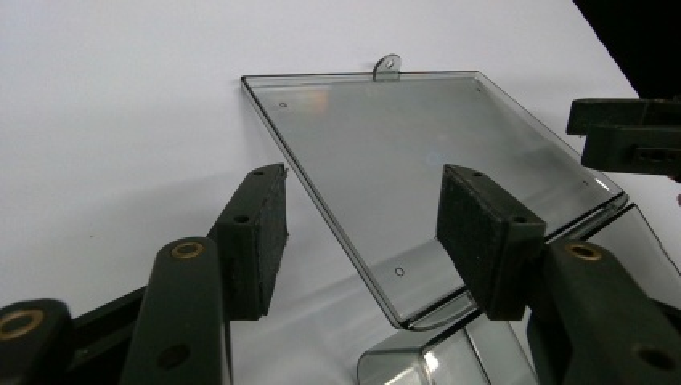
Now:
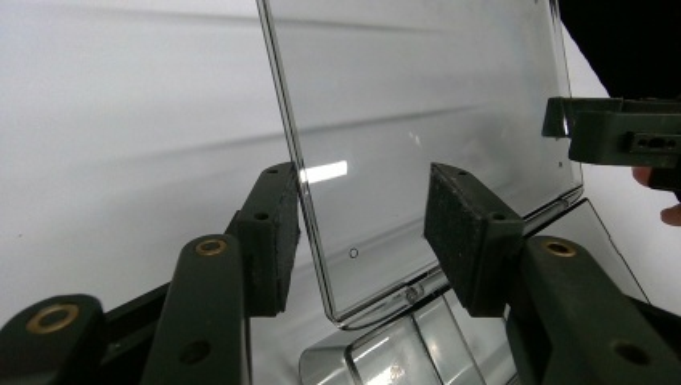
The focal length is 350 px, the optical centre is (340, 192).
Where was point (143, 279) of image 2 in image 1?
hidden
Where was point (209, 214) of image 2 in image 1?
hidden
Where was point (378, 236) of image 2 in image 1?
[428, 237]
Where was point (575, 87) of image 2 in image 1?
[616, 87]
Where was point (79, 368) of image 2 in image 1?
on the gripper
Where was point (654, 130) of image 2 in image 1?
moved
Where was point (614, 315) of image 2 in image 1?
on the gripper
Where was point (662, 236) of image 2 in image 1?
out of view
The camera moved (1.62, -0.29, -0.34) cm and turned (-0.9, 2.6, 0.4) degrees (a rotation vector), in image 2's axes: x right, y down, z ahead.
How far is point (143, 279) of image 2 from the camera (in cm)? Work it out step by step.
Match in image 1: hidden, so can't triangulate
Depth by eye ≈ 12.0 cm
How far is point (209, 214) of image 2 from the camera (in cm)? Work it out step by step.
Match in image 1: hidden, so can't triangulate
Depth by eye ≈ 13.9 cm
